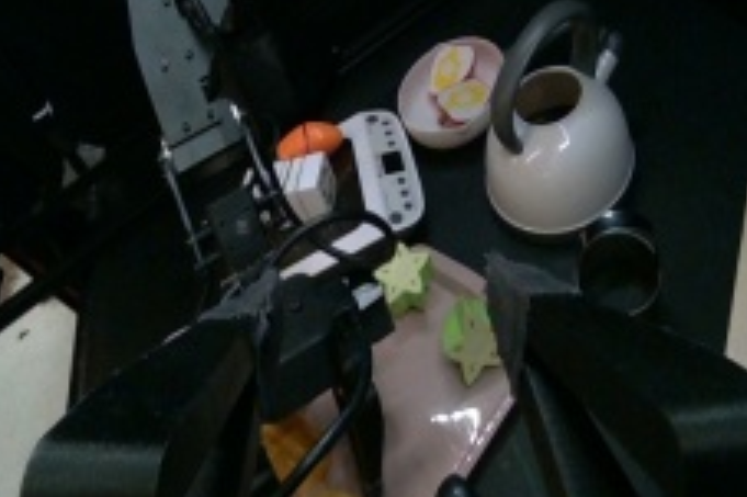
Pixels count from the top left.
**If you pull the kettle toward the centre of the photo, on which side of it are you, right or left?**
left

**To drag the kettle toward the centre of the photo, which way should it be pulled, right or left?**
left

